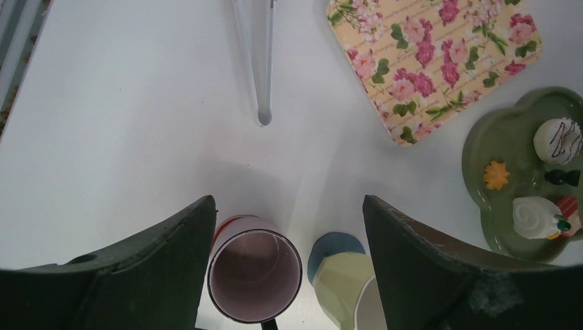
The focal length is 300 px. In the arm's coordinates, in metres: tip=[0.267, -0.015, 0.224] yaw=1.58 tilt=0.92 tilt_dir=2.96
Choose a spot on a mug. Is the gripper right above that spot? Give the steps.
Mug: pixel (254, 275)
Where the gripper would land: (250, 182)
Gap right in the image ~ 0.004 m
Gap up in the image ~ -0.109 m
Image right, in the arm's axes = (cos(yaw), sin(yaw)) = (cos(1.58), sin(1.58)) = (-0.009, 1.000)
Image up, in the arm's axes = (-sin(yaw), cos(yaw)) = (-1.000, -0.009)
Move = gap right * image right + gap up * image up = 0.004 * (-0.009, 1.000) + (-0.109) * (-1.000, -0.009) = (0.109, 0.005) m
New position = tip + move = (0.267, -0.015) + (0.109, 0.005) = (0.376, -0.010) m
Length of the move = sqrt(0.109**2 + 0.005**2) = 0.109 m
Lined up (within 0.02 m)? 0.109 >= 0.02, so no
